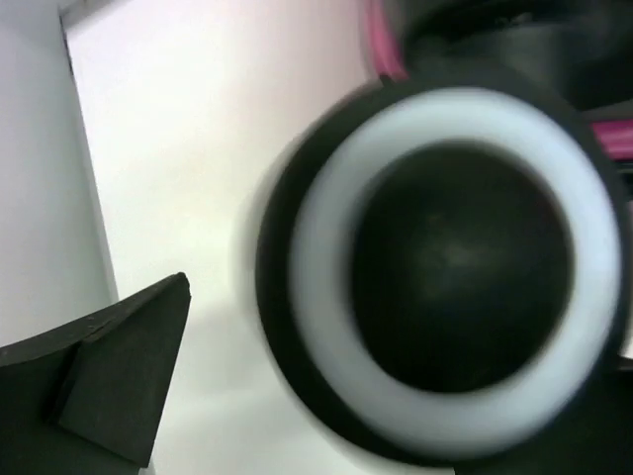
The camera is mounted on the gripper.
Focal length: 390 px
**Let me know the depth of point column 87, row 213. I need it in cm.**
45.3cm

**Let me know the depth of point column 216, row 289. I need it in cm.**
31.8cm

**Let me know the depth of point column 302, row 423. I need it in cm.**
28.7cm

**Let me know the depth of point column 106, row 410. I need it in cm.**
9.1cm

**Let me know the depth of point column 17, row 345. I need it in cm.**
8.2cm

